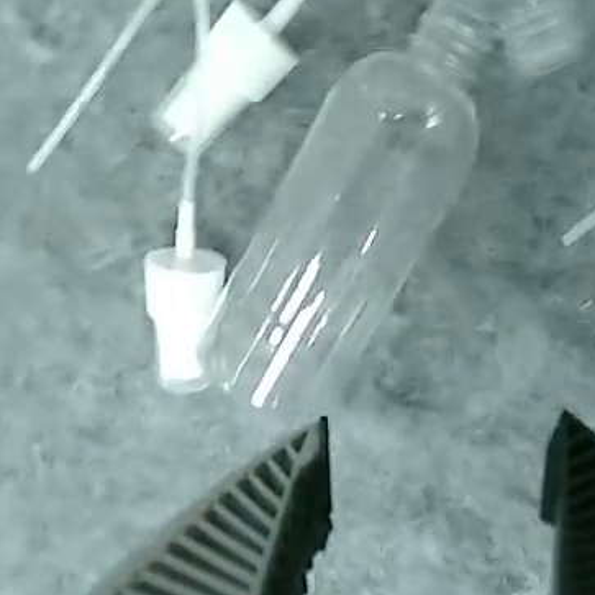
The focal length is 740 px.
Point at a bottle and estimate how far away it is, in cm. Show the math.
Location: (336, 207)
Opposite edges: (252, 405), (467, 11)
Size in pixels = √((467 − 252)² + (405 − 11)²) = 449 px
Actual size ≈ 11.7 cm
Depth = focal length × actual size ÷ size in pixels = 740 × 11.7 ÷ 449 = 19.3 cm
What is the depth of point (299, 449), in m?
0.122
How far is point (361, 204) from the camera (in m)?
0.191
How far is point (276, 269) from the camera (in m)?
0.199
